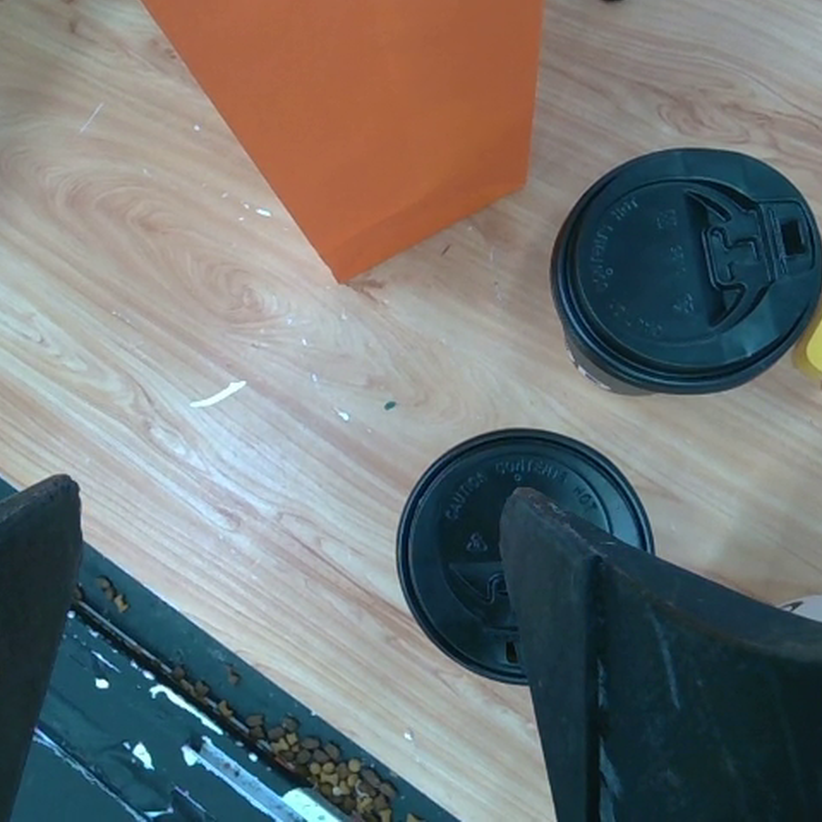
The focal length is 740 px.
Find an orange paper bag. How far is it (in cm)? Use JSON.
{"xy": [369, 91], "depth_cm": 24.9}
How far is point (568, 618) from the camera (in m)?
0.106
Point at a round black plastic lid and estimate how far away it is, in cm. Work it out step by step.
Position in the image: (687, 254)
Edges: (688, 150), (688, 392)
Apparent size = 392 - 150 = 242 px
Real size ~ 8.5 cm
Distance = focal length * real size / apparent size = 740 * 8.5 / 242 = 26.0 cm
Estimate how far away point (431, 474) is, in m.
0.270
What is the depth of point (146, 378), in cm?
42.1
